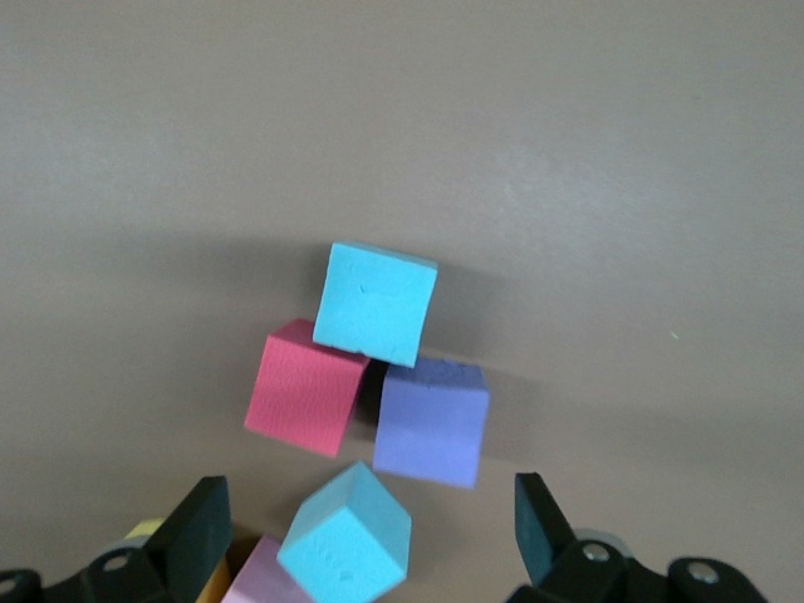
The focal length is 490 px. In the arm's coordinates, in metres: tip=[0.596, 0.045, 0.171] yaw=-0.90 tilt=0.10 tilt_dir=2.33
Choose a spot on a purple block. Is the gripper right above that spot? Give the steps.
Purple block: pixel (434, 407)
Where the gripper would land: (406, 379)
Error right in the picture ≈ 0.016 m
Error up in the picture ≈ -0.017 m
Picture right, in the arm's axes = (cos(yaw), sin(yaw)) = (cos(-0.90), sin(-0.90)) = (0.622, -0.783)
Picture up, in the arm's axes = (-sin(yaw), cos(yaw)) = (0.783, 0.622)
Move = error right · picture right + error up · picture up = 0.016 · (0.622, -0.783) + (-0.017) · (0.783, 0.622) = (-0.003, -0.023) m
Goal = tip + move = (0.596, 0.045) + (-0.003, -0.023) = (0.593, 0.022) m
Distance to move = √((-0.003)² + (-0.023)²) = 0.023 m
Lined up (within 0.02 m)? 0.023 ≥ 0.02, so no
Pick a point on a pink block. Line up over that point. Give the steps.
Pink block: pixel (308, 382)
Where the gripper would land: (406, 379)
Error right in the picture ≈ -0.057 m
Error up in the picture ≈ -0.001 m
Picture right, in the arm's axes = (cos(yaw), sin(yaw)) = (cos(-0.90), sin(-0.90)) = (0.622, -0.783)
Picture up, in the arm's axes = (-sin(yaw), cos(yaw)) = (0.783, 0.622)
Move = error right · picture right + error up · picture up = -0.057 · (0.622, -0.783) + (-0.001) · (0.783, 0.622) = (-0.036, 0.044) m
Goal = tip + move = (0.596, 0.045) + (-0.036, 0.044) = (0.560, 0.089) m
Distance to move = √((-0.036)² + 0.044²) = 0.057 m
Lined up already (within 0.02 m)? 0.057 ≥ 0.02, so no
